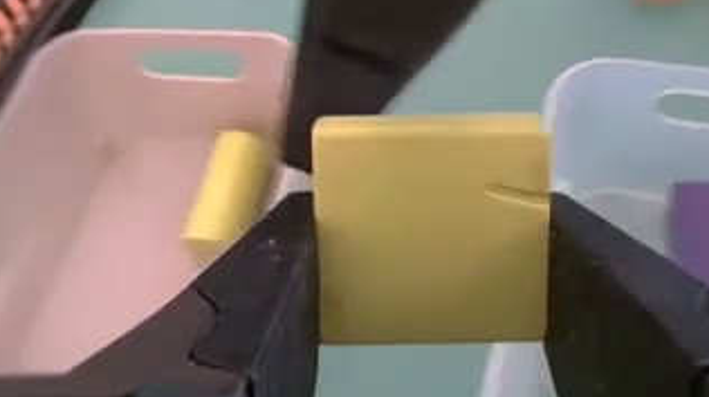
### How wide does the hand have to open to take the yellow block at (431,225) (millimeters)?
30 millimeters.

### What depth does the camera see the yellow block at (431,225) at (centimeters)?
9 centimeters.

